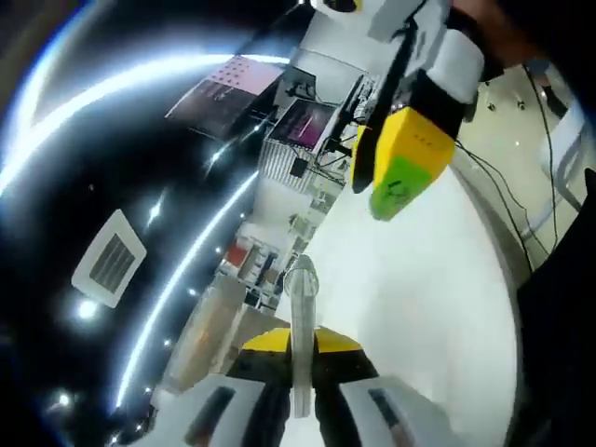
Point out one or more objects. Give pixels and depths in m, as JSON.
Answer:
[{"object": "desk", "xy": [438, 307], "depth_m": 0.111}, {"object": "ruler", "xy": [300, 345], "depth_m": 0.083}]

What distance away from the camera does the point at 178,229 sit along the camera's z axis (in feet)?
10.264

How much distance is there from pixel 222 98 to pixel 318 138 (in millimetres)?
482

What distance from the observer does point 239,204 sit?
5.631 meters

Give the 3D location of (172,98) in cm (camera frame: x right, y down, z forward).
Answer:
(-164.3, -175.0, 162.1)

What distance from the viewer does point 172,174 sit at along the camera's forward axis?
7.973 ft

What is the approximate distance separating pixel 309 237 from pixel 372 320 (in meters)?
3.777

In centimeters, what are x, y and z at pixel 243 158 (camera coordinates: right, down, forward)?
(-146.6, -193.4, 452.1)

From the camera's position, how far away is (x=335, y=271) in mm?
391

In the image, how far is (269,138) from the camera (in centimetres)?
77.2

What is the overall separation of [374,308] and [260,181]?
5.863 metres

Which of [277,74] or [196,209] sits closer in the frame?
[277,74]

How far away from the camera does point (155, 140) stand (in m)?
1.774

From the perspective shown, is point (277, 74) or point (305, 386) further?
point (277, 74)

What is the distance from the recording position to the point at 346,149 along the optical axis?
0.841 metres

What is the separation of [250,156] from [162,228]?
3069 millimetres

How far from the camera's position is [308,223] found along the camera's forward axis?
4.133 meters

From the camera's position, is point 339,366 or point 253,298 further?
point 253,298
